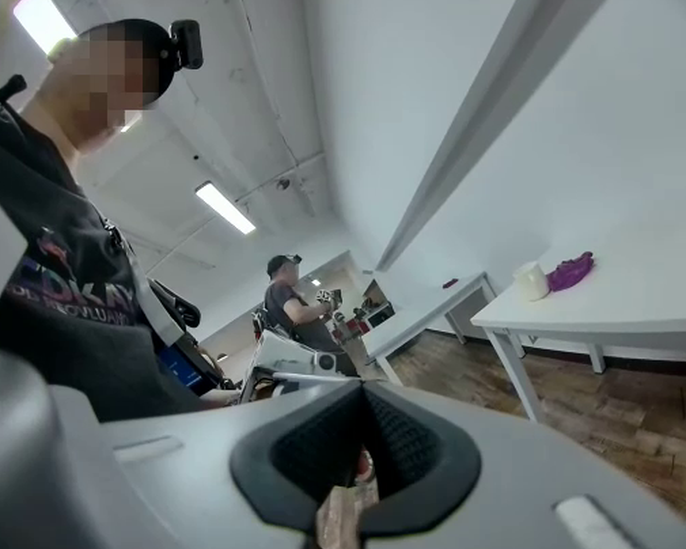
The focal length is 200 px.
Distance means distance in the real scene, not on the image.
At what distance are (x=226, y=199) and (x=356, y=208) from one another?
5.364ft

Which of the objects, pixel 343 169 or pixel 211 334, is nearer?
pixel 343 169

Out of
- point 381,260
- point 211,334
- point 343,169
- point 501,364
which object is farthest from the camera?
point 211,334

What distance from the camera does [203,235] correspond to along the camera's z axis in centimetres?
312.9

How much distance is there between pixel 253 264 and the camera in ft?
13.013

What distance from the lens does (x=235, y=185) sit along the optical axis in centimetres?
258.8

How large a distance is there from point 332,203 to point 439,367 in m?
3.369

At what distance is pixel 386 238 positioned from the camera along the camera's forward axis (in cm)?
228.5

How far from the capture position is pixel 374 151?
1.494 meters

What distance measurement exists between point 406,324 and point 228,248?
12.392 ft

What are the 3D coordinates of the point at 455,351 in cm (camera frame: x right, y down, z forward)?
(123.1, 84.8, 196.5)

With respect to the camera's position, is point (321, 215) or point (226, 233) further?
point (321, 215)

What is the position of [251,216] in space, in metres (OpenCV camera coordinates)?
(-1.550, -0.978, 3.310)

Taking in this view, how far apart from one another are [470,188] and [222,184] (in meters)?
2.863

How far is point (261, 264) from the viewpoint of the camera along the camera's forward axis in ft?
13.010

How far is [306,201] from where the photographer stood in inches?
145.88

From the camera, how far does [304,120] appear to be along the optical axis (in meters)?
2.073

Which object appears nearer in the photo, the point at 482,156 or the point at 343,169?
the point at 482,156

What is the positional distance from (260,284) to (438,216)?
11.336 feet

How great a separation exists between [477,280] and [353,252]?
9.304ft

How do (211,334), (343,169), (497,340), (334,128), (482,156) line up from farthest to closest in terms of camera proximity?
(211,334) → (343,169) → (334,128) → (482,156) → (497,340)

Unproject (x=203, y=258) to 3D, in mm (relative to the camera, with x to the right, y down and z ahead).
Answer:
(-2729, -313, 3631)

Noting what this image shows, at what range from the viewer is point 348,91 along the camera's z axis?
50.15 inches
